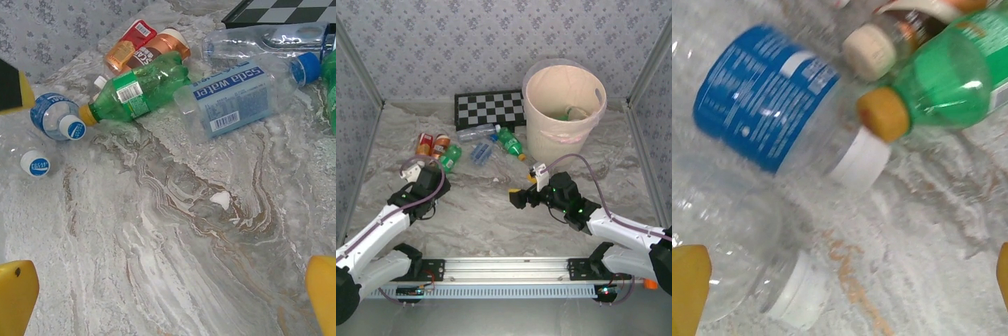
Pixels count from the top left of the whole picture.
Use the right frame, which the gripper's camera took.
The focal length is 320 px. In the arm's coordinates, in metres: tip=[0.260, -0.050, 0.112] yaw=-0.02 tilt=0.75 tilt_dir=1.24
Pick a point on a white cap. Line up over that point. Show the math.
White cap: pixel (800, 294)
Where the gripper would land: (807, 245)
Gap right in the picture: about -0.009 m
Gap up in the picture: about -0.017 m
Picture right, in the arm's axes = (cos(yaw), sin(yaw)) = (cos(-0.02), sin(-0.02)) = (1.000, -0.020)
Picture up, in the arm's axes = (-sin(yaw), cos(yaw)) = (0.020, 1.000)
Move = gap right * picture right + gap up * picture up = -0.009 * (1.000, -0.020) + (-0.017) * (0.020, 1.000) = (-0.009, -0.017) m
Target = tip + move = (0.260, -0.050) + (-0.009, -0.017) = (0.251, -0.067) m
Distance to move = sqrt((-0.009)^2 + (-0.017)^2) = 0.019 m
Already lined up (within 0.02 m)? 0.019 < 0.02, so yes
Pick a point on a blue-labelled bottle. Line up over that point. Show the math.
Blue-labelled bottle: pixel (767, 103)
Where the gripper would land: (807, 245)
Gap right in the picture: about -0.027 m
Gap up in the picture: about 0.060 m
Picture right, in the arm's axes = (cos(yaw), sin(yaw)) = (cos(-0.02), sin(-0.02)) = (1.000, -0.020)
Picture up, in the arm's axes = (-sin(yaw), cos(yaw)) = (0.020, 1.000)
Move = gap right * picture right + gap up * picture up = -0.027 * (1.000, -0.020) + 0.060 * (0.020, 1.000) = (-0.026, 0.061) m
Target = tip + move = (0.260, -0.050) + (-0.026, 0.061) = (0.234, 0.011) m
Distance to move = sqrt((-0.026)^2 + 0.061^2) = 0.066 m
Already lined up (within 0.02 m)? 0.066 >= 0.02, so no
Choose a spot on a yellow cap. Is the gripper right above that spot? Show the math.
Yellow cap: pixel (884, 114)
Where the gripper would land: (807, 245)
Gap right in the picture: about 0.032 m
Gap up in the picture: about 0.068 m
Picture right, in the arm's axes = (cos(yaw), sin(yaw)) = (cos(-0.02), sin(-0.02)) = (1.000, -0.020)
Picture up, in the arm's axes = (-sin(yaw), cos(yaw)) = (0.020, 1.000)
Move = gap right * picture right + gap up * picture up = 0.032 * (1.000, -0.020) + 0.068 * (0.020, 1.000) = (0.033, 0.067) m
Target = tip + move = (0.260, -0.050) + (0.033, 0.067) = (0.293, 0.017) m
Distance to move = sqrt(0.033^2 + 0.067^2) = 0.075 m
Lined up (within 0.02 m)? 0.075 >= 0.02, so no
